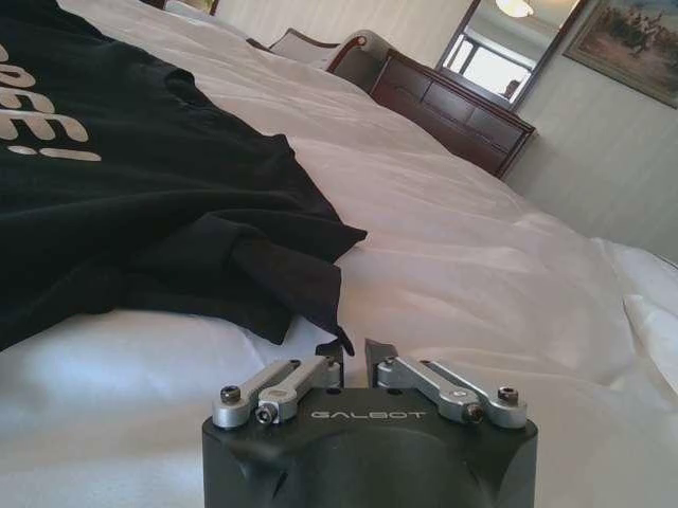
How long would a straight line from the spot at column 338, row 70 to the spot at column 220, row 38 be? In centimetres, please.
219.7 centimetres

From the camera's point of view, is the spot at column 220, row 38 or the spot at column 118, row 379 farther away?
The spot at column 220, row 38

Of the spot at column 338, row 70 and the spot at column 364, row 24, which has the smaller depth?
The spot at column 338, row 70

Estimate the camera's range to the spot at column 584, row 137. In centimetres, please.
285.9 centimetres

